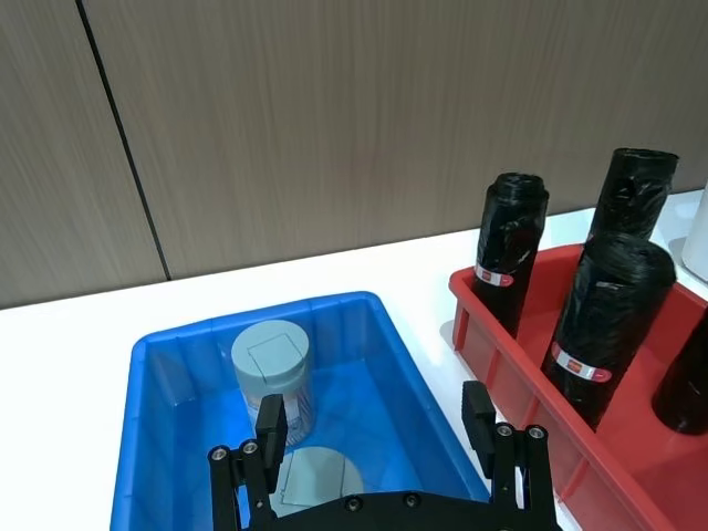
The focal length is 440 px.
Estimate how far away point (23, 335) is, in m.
0.392
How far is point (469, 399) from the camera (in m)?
0.168
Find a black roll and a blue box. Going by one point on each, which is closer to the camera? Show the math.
Black roll: at (517, 198), depth ≈ 28.5 cm
Blue box: at (379, 415), depth ≈ 32.1 cm
Depths: 28.5 < 32.1
Closer to the camera: black roll
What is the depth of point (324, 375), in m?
0.351
